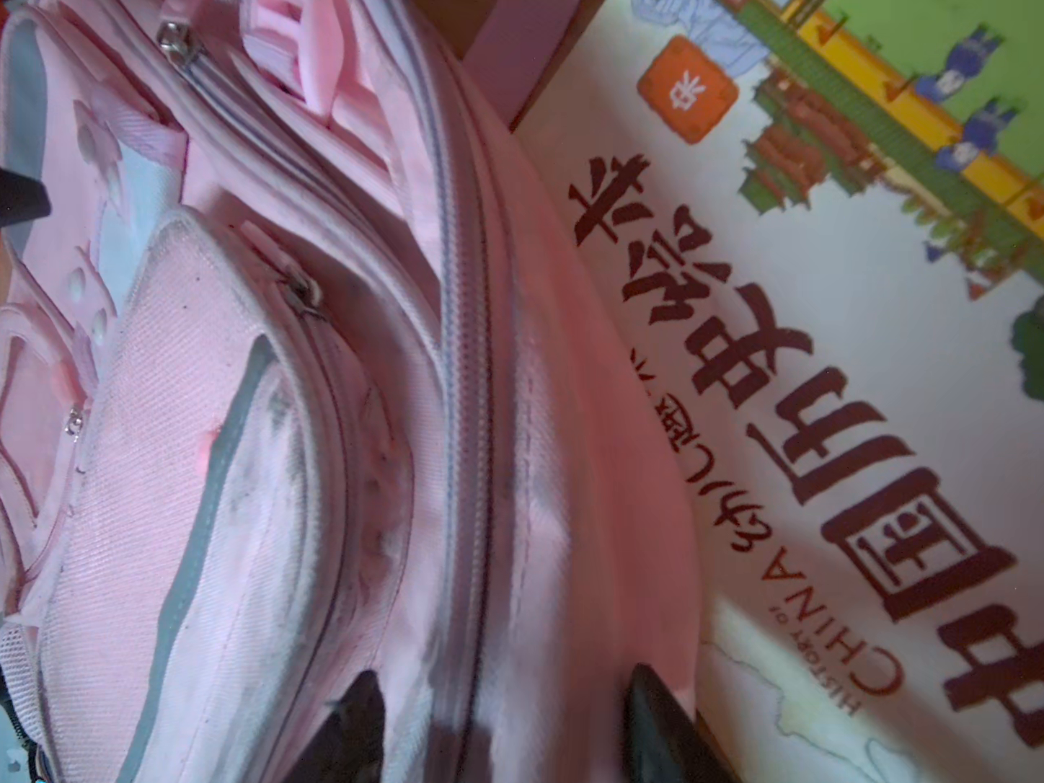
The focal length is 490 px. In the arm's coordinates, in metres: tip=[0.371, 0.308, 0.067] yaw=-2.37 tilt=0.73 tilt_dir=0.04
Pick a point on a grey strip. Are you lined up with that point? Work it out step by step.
Grey strip: pixel (181, 593)
Where the gripper would land, going straight down: (499, 692)
Gap right in the image ≈ -0.101 m
Gap up in the image ≈ 0.002 m
Image right, in the arm's axes = (cos(yaw), sin(yaw)) = (cos(-2.37), sin(-2.37)) = (-0.717, -0.697)
Image up, in the arm's axes = (-sin(yaw), cos(yaw)) = (0.697, -0.717)
Move = gap right · image right + gap up · image up = -0.101 · (-0.717, -0.697) + 0.002 · (0.697, -0.717) = (0.074, 0.069) m
Goal = tip + move = (0.371, 0.308) + (0.074, 0.069) = (0.445, 0.377) m
Distance to move = √(0.074² + 0.069²) = 0.101 m
Lined up (within 0.02 m)? 0.101 ≥ 0.02, so no
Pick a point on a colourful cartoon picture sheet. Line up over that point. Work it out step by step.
Colourful cartoon picture sheet: pixel (883, 200)
Where the gripper would land, going straight down: (499, 692)
Gap right in the image ≈ 0.062 m
Gap up in the image ≈ 0.090 m
Image right, in the arm's axes = (cos(yaw), sin(yaw)) = (cos(-2.37), sin(-2.37)) = (-0.717, -0.697)
Image up, in the arm's axes = (-sin(yaw), cos(yaw)) = (0.697, -0.717)
Move = gap right · image right + gap up · image up = 0.062 · (-0.717, -0.697) + 0.090 · (0.697, -0.717) = (0.018, -0.108) m
Goal = tip + move = (0.371, 0.308) + (0.018, -0.108) = (0.389, 0.200) m
Distance to move = √(0.018² + (-0.108)²) = 0.109 m
Lined up to begin with (within 0.02 m)? 0.109 ≥ 0.02, so no
